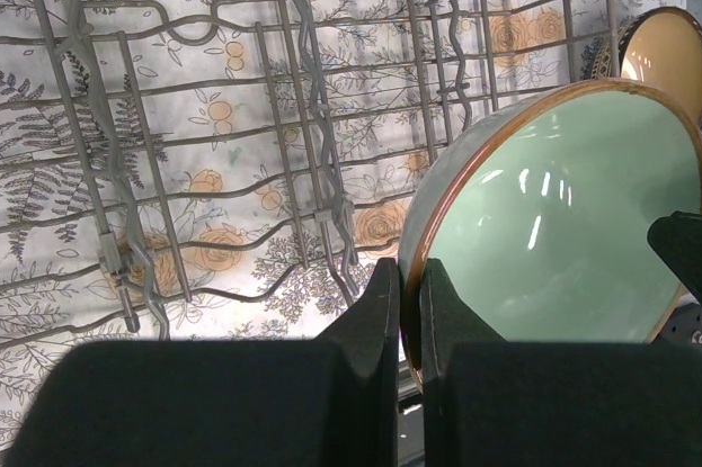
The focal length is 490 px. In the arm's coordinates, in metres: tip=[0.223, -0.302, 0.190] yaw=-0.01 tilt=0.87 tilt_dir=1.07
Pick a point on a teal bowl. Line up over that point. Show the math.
Teal bowl: pixel (548, 190)
Going straight down, the gripper lands at: (281, 197)
Offset right in the picture: about 0.058 m
Offset up in the picture: about 0.020 m
Picture right, in the arm's axes = (cos(yaw), sin(yaw)) = (cos(-0.01), sin(-0.01)) = (1.000, -0.010)
Picture up, in the arm's axes = (-sin(yaw), cos(yaw)) = (0.010, 1.000)
Move = offset right * picture right + offset up * picture up = 0.058 * (1.000, -0.010) + 0.020 * (0.010, 1.000) = (0.058, 0.019) m
Target = tip + move = (0.223, -0.302) + (0.058, 0.019) = (0.281, -0.283) m
Distance to move = sqrt(0.058^2 + 0.019^2) = 0.061 m
Lined up to begin with (within 0.02 m)? 0.061 >= 0.02, so no
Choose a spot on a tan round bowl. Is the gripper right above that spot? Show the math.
Tan round bowl: pixel (664, 44)
Going straight down, the gripper lands at: (281, 197)
Offset right in the picture: about 0.294 m
Offset up in the picture: about 0.113 m
Picture right, in the arm's axes = (cos(yaw), sin(yaw)) = (cos(-0.01), sin(-0.01)) = (1.000, -0.010)
Picture up, in the arm's axes = (-sin(yaw), cos(yaw)) = (0.010, 1.000)
Move = offset right * picture right + offset up * picture up = 0.294 * (1.000, -0.010) + 0.113 * (0.010, 1.000) = (0.295, 0.110) m
Target = tip + move = (0.223, -0.302) + (0.295, 0.110) = (0.518, -0.192) m
Distance to move = sqrt(0.295^2 + 0.110^2) = 0.315 m
Lined up (within 0.02 m)? 0.315 >= 0.02, so no
